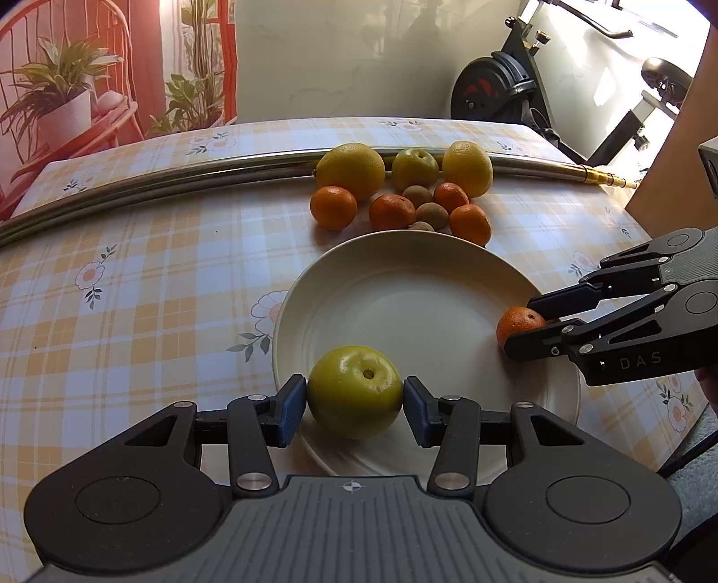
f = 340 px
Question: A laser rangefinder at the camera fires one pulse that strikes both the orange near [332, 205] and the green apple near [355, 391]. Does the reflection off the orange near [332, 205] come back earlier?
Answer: no

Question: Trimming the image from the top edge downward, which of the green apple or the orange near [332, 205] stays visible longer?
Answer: the green apple

